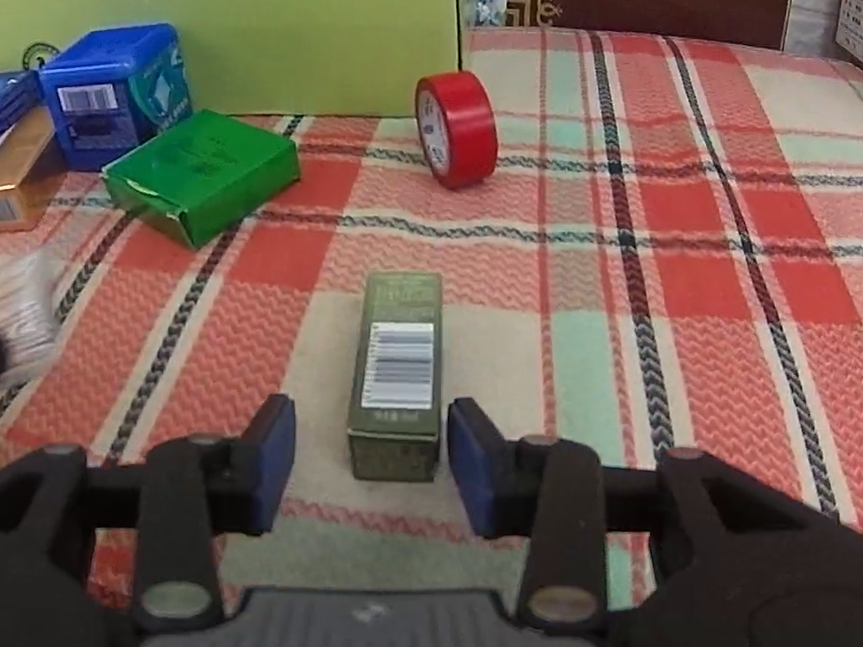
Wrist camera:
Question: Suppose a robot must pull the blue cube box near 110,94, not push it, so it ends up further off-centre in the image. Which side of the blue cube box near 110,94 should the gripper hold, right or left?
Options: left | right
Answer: left

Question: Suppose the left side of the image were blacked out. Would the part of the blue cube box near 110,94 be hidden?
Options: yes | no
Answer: yes

